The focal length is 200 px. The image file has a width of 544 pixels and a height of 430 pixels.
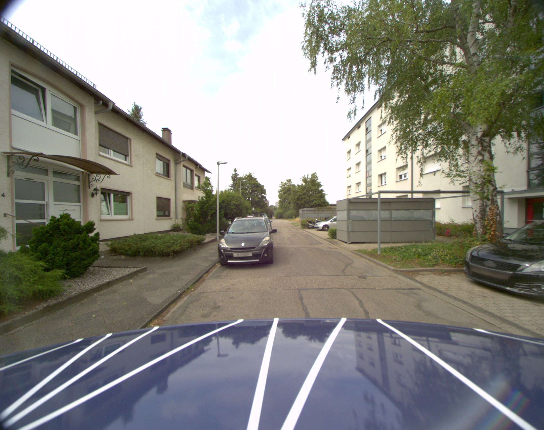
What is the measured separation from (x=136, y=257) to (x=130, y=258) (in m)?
0.16

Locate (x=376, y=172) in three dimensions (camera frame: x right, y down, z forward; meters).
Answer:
(12.16, -4.87, 22.86)

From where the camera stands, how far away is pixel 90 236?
4.36 metres

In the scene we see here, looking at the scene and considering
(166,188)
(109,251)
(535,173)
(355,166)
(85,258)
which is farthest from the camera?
(355,166)

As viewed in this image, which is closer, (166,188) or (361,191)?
(166,188)

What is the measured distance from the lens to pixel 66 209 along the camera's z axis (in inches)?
267

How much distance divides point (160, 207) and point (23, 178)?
7.69 metres

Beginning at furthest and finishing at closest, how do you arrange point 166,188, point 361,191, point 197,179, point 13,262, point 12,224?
point 361,191
point 197,179
point 166,188
point 12,224
point 13,262

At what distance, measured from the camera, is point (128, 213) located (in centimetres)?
1047

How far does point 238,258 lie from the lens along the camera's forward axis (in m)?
5.57

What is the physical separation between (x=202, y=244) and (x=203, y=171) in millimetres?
14190

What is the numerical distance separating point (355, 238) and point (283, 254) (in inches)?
159

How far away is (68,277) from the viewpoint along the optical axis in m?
3.95

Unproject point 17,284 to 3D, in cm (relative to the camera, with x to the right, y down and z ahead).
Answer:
(-347, 95, 282)

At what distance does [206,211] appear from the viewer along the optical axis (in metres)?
12.0

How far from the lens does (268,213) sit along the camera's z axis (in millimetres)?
52778

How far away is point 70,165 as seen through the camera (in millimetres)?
6844

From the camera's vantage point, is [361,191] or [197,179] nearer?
[197,179]

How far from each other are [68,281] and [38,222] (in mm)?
5498

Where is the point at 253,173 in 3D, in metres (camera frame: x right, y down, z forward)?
(-4.05, -9.78, 47.36)

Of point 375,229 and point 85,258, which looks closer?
point 85,258

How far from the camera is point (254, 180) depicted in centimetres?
4647

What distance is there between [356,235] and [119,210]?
38.8 ft
